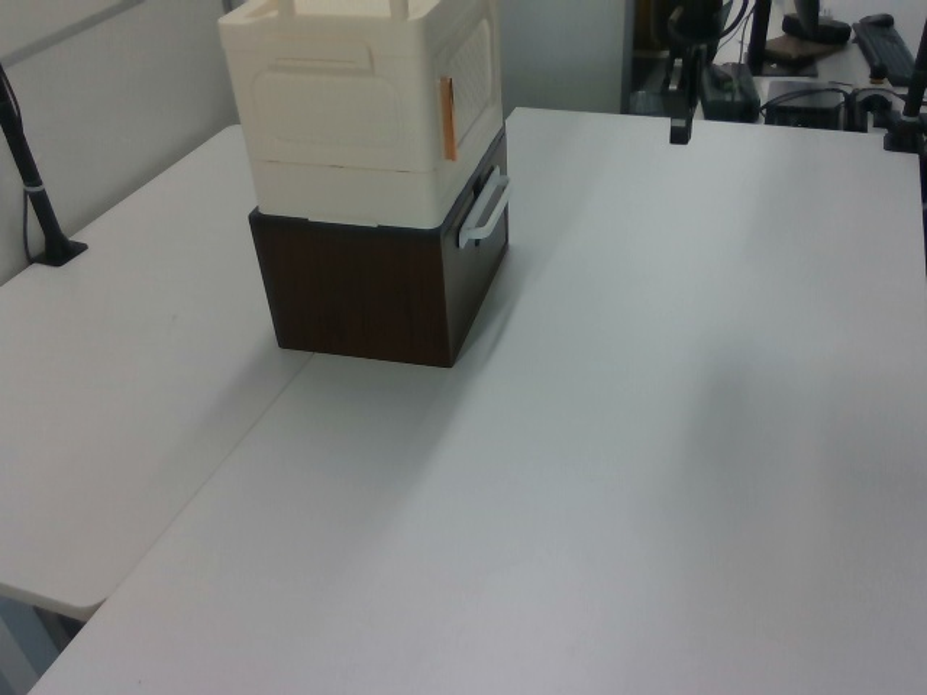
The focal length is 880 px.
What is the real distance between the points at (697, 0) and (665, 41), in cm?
5.1
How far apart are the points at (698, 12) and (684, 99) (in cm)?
8.9
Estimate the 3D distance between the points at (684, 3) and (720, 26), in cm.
4.7
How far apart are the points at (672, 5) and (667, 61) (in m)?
0.07
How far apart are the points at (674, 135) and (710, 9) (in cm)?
15.3
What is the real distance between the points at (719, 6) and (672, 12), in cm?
4.9
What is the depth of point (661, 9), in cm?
94.0
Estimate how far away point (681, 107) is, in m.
0.98
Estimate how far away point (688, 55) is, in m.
0.95
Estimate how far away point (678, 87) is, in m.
0.95
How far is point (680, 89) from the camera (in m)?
0.95
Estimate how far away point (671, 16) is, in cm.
93.4
